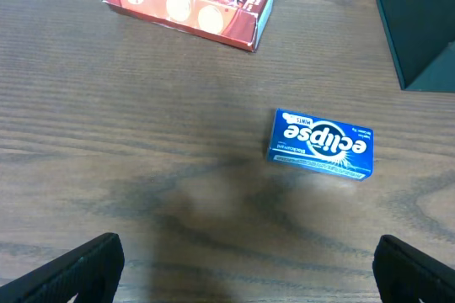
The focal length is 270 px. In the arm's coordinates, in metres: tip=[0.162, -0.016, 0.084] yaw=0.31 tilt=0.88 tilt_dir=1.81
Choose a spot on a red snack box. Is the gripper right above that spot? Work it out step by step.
Red snack box: pixel (228, 21)
Spot straight below the gripper: (233, 261)
Gap right in the picture ≈ -0.009 m
Gap up in the picture ≈ 0.184 m
Picture right, in the arm's axes = (cos(yaw), sin(yaw)) = (cos(0.31), sin(0.31)) = (0.952, 0.305)
Picture up, in the arm's axes = (-sin(yaw), cos(yaw)) = (-0.305, 0.952)
Move = gap right × picture right + gap up × picture up = -0.009 × (0.952, 0.305) + 0.184 × (-0.305, 0.952) = (-0.065, 0.172) m
New position = tip + move = (0.162, -0.016) + (-0.065, 0.172) = (0.097, 0.156) m
Distance to move = √((-0.065)² + 0.172²) = 0.184 m
Lined up (within 0.02 m)? 0.184 ≥ 0.02, so no
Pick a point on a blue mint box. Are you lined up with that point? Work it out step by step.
Blue mint box: pixel (318, 144)
Spot straight below the gripper: (233, 261)
Gap right in the picture ≈ 0.059 m
Gap up in the picture ≈ 0.079 m
Picture right, in the arm's axes = (cos(yaw), sin(yaw)) = (cos(0.31), sin(0.31)) = (0.952, 0.305)
Picture up, in the arm's axes = (-sin(yaw), cos(yaw)) = (-0.305, 0.952)
Move = gap right × picture right + gap up × picture up = 0.059 × (0.952, 0.305) + 0.079 × (-0.305, 0.952) = (0.032, 0.093) m
New position = tip + move = (0.162, -0.016) + (0.032, 0.093) = (0.194, 0.077) m
Distance to move = √(0.032² + 0.093²) = 0.098 m
Lined up (within 0.02 m)? 0.098 ≥ 0.02, so no
